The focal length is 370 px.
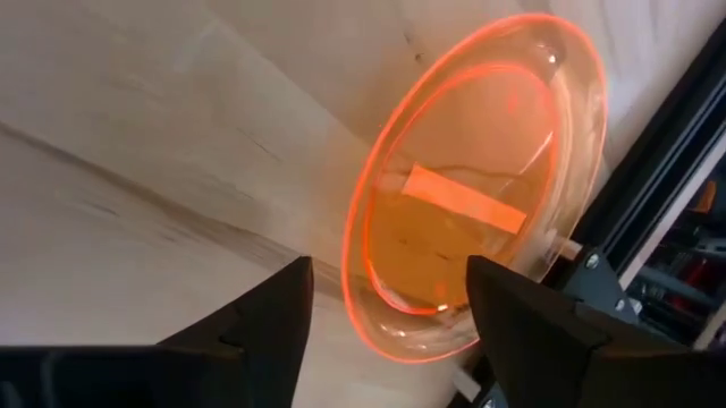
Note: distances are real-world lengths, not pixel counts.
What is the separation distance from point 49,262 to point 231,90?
6.6 centimetres

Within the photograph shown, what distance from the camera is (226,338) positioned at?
0.194ft

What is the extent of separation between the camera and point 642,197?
0.840ft

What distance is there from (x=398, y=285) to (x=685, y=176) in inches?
9.73

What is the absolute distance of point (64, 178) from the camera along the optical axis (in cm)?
9.0

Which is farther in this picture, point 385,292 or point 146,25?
point 385,292

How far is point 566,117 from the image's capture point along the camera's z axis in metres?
0.198

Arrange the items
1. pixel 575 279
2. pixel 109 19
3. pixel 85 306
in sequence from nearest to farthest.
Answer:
1. pixel 109 19
2. pixel 85 306
3. pixel 575 279

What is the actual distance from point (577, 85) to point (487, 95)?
7.1cm

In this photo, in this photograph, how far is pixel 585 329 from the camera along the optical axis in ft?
0.211

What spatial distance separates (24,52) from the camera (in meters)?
0.078

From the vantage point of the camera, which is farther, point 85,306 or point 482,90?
point 482,90

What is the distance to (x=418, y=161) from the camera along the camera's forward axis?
0.496ft

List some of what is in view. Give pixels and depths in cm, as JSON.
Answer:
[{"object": "orange plate", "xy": [471, 183], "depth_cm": 17.4}, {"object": "black frame rail", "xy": [652, 169], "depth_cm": 25.1}]

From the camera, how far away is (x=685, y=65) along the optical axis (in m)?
0.254

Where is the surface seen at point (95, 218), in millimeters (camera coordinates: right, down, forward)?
(-71, 3, 97)

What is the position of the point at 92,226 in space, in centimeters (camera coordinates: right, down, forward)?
(-7.2, 0.5, 9.8)

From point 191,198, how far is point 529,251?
0.639 ft
